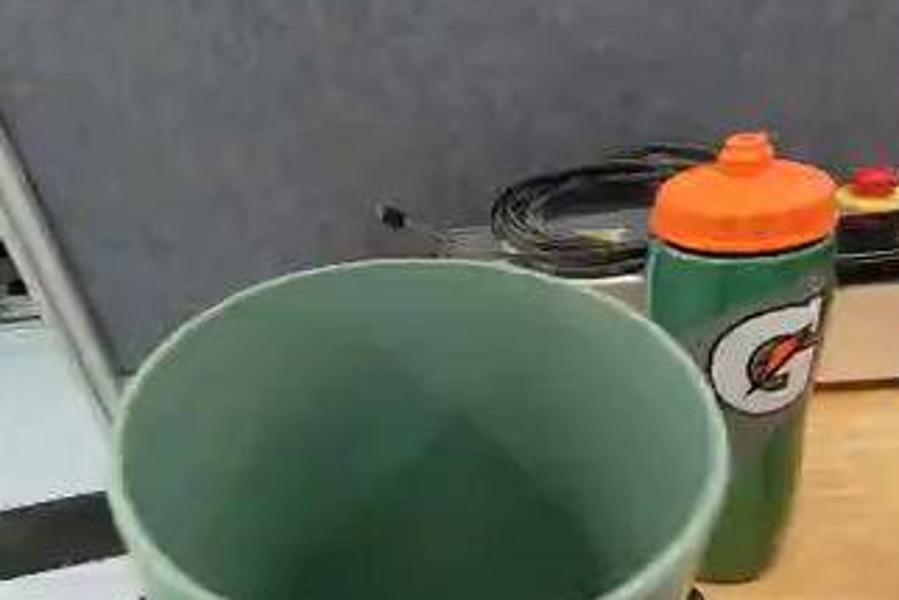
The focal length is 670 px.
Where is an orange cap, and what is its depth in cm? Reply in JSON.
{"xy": [752, 199], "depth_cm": 24.9}
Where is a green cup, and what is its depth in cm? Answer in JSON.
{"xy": [417, 489], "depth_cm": 13.0}
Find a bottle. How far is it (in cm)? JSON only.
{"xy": [741, 274], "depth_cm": 25.3}
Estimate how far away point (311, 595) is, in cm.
13.3
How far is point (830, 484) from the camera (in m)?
0.391
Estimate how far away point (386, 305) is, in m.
0.111
